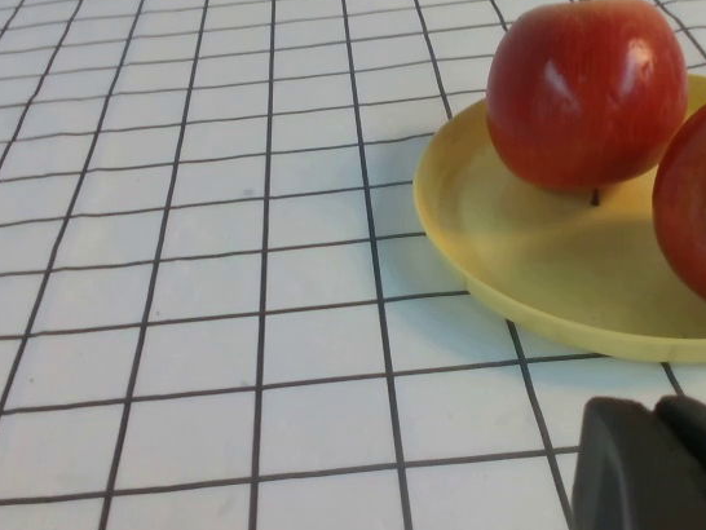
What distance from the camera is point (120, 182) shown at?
39.9 centimetres

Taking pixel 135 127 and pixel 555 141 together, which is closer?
pixel 555 141

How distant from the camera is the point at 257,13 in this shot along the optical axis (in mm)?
540

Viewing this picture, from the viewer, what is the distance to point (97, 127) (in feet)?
1.46

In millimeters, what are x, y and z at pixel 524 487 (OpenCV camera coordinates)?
(53, 70, 243)

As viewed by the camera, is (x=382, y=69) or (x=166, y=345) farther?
(x=382, y=69)

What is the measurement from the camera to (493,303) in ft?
0.95

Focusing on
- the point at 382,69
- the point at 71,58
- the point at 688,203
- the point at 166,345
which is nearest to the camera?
the point at 688,203

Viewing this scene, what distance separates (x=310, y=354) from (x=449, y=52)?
0.25 m

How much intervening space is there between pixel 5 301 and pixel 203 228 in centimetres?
9.1

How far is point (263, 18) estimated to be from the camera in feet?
1.75

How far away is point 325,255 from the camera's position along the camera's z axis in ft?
1.11

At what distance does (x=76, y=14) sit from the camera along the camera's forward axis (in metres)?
0.57

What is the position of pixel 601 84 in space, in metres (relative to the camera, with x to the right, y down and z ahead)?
(0.094, -0.068, 0.301)

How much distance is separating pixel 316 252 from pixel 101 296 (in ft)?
0.31

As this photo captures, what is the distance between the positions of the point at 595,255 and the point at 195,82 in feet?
0.89

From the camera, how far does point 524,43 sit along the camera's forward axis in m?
0.32

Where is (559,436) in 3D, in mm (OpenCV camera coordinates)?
(67, 56, 256)

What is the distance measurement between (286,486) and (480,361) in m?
0.08

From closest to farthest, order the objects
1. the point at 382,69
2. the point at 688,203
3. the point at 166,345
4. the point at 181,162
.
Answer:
the point at 688,203, the point at 166,345, the point at 181,162, the point at 382,69

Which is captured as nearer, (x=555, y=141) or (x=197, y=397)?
(x=197, y=397)

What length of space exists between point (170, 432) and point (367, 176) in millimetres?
164

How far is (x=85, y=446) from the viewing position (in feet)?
0.90
